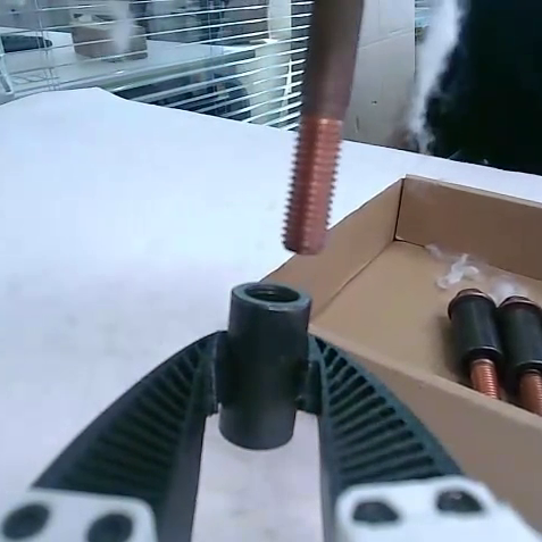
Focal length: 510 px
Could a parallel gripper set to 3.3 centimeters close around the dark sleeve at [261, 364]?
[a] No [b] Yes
[b] Yes

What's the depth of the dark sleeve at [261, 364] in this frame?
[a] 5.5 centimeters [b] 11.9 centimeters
[b] 11.9 centimeters

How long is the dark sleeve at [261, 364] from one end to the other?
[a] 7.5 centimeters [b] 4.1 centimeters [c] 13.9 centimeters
[b] 4.1 centimeters

